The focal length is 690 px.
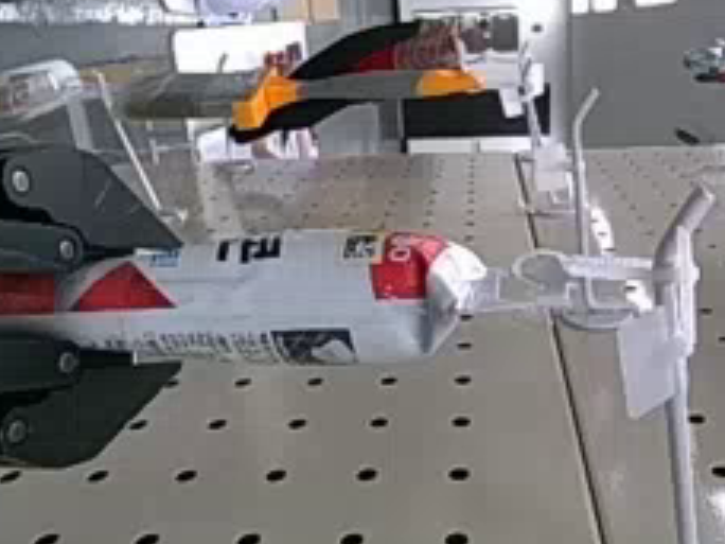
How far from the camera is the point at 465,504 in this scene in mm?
198

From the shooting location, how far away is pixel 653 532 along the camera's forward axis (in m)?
0.177

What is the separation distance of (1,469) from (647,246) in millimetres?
324

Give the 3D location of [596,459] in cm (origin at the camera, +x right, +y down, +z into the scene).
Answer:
(7.4, 6.0, 20.9)

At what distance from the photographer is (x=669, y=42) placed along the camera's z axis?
3.708 meters

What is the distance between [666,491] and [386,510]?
3.27 inches

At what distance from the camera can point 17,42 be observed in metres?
2.183

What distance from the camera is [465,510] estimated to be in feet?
0.641

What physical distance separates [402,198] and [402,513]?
1.155ft

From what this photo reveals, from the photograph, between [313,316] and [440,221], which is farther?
[440,221]

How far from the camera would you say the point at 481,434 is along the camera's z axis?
230 millimetres

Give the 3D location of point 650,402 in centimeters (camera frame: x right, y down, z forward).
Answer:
(5.5, 2.5, 12.5)

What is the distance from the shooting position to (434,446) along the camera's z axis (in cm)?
22.7

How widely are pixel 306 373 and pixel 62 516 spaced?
0.100 meters

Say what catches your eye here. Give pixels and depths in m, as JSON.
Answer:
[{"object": "white-and-red tube", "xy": [249, 297], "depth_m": 0.120}, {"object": "slim white metal hook", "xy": [685, 462], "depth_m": 0.136}]

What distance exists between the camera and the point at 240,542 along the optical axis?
0.645 feet

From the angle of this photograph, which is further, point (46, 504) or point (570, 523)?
point (46, 504)

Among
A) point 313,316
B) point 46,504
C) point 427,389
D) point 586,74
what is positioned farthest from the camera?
point 586,74
